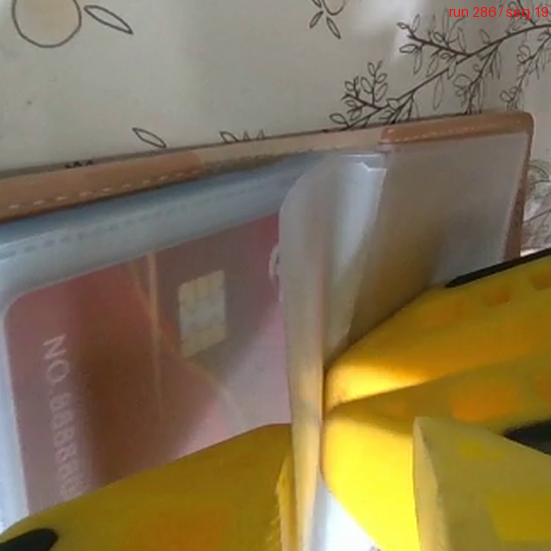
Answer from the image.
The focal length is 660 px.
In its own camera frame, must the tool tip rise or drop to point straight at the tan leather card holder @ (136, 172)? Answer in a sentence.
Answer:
Move up in the image.
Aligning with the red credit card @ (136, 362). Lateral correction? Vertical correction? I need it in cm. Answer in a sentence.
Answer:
Move 3.0 cm to the left and 1.5 cm up to align with the red credit card @ (136, 362).
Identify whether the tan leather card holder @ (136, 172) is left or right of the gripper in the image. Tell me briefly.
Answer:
The tan leather card holder @ (136, 172)? left.
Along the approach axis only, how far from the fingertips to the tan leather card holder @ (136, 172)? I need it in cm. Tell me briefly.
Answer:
Estimated 1.5 cm.
